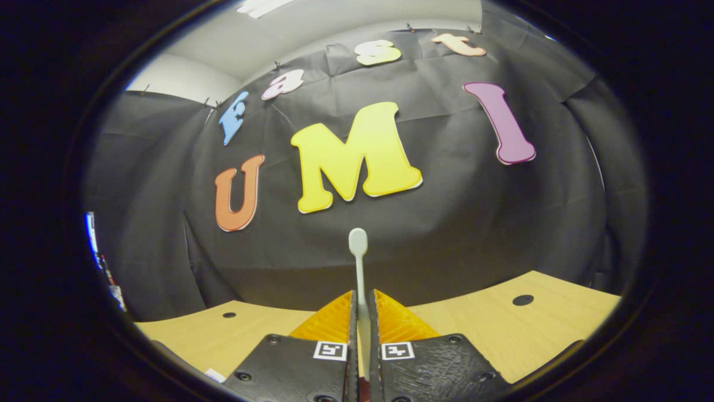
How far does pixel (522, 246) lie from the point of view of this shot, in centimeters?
It's about 34.6 cm away.
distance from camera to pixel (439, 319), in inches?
I'd say 12.6 in.
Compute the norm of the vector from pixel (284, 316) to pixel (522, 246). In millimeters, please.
Around 738 mm, point to point.
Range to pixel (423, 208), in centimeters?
Around 43.4 cm.
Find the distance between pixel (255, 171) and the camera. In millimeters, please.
It's roughly 628 mm from the lens.
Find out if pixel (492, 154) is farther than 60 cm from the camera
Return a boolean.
false
